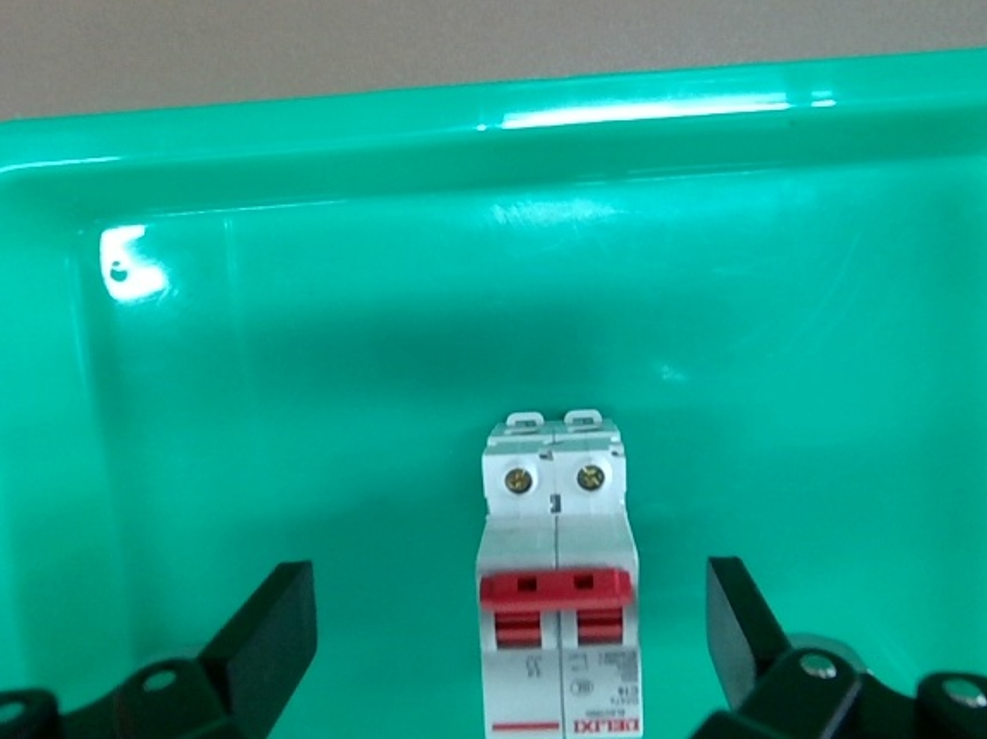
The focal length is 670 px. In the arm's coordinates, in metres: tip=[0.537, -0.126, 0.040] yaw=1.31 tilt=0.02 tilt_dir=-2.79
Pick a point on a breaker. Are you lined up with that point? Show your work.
Breaker: at (557, 586)
Spot straight below the gripper: (510, 571)
Error right in the image ≈ 0.012 m
Error up in the image ≈ 0.006 m (as if seen from straight overhead; perspective puts the point's pixel below the landing spot)
Image right, in the arm's axes = (cos(yaw), sin(yaw)) = (cos(1.31), sin(1.31)) = (0.258, 0.966)
Image up, in the arm's axes = (-sin(yaw), cos(yaw)) = (-0.966, 0.258)
Move = error right × image right + error up × image up = 0.012 × (0.258, 0.966) + 0.006 × (-0.966, 0.258) = (-0.003, 0.013) m
Goal = tip + move = (0.537, -0.126) + (-0.003, 0.013) = (0.534, -0.113) m
Distance to move = √((-0.003)² + 0.013²) = 0.013 m
Lined up (within 0.02 m)? 0.013 < 0.02, so yes
